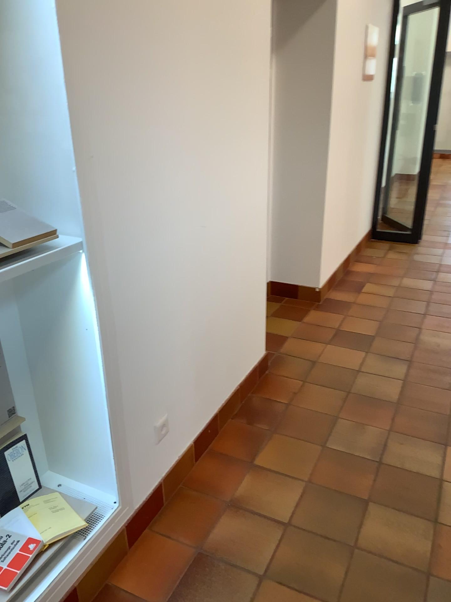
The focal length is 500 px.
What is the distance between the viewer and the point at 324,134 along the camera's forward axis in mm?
3424

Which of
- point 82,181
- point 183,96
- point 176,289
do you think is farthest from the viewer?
point 176,289

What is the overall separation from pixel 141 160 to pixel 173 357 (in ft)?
2.53

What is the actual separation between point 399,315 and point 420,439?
1430mm

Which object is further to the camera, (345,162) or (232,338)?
(345,162)

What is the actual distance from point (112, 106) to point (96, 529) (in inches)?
52.1

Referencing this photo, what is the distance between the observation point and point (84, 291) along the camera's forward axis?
1489 mm

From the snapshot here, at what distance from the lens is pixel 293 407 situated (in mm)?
2604

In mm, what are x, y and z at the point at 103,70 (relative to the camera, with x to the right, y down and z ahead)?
(-327, -603, 1347)

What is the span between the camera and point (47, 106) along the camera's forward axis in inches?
53.0

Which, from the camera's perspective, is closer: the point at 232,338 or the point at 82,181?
the point at 82,181

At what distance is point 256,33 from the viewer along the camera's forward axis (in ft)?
6.91

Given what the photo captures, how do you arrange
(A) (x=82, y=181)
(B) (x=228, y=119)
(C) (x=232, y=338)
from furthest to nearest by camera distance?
(C) (x=232, y=338) > (B) (x=228, y=119) > (A) (x=82, y=181)

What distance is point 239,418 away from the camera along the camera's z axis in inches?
99.3

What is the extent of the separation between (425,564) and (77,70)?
190 centimetres

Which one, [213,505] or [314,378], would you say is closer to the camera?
[213,505]

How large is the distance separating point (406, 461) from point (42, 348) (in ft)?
5.30

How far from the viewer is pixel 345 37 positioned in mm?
3721

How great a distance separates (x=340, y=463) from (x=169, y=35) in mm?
1831

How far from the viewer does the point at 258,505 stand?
199 centimetres

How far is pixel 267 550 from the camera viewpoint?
179 cm

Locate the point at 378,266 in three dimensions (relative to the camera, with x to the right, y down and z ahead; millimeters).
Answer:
(1442, -269, 4691)

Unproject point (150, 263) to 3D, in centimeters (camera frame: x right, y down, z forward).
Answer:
(-25, -10, 169)
